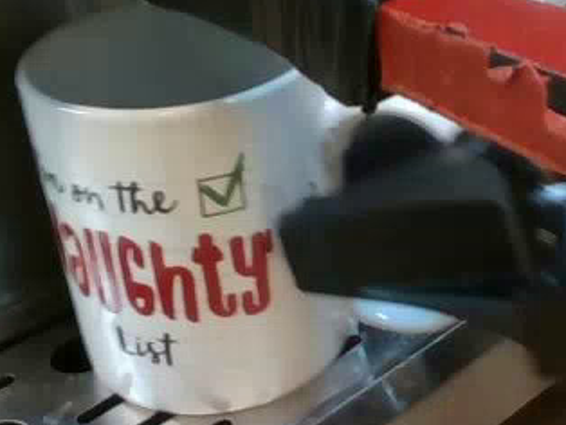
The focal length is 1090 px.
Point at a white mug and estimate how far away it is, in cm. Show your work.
Pixel: (179, 135)
Edges: (56, 241), (327, 171)
Apparent size = sqrt((327 - 56)^2 + (241 - 171)^2) = 280 px
Actual size ≈ 7.4 cm
Depth = focal length * actual size / apparent size = 1090 * 7.4 / 280 = 28.8 cm
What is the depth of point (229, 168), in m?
0.274
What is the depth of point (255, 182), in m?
0.278
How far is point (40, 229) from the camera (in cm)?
35.6
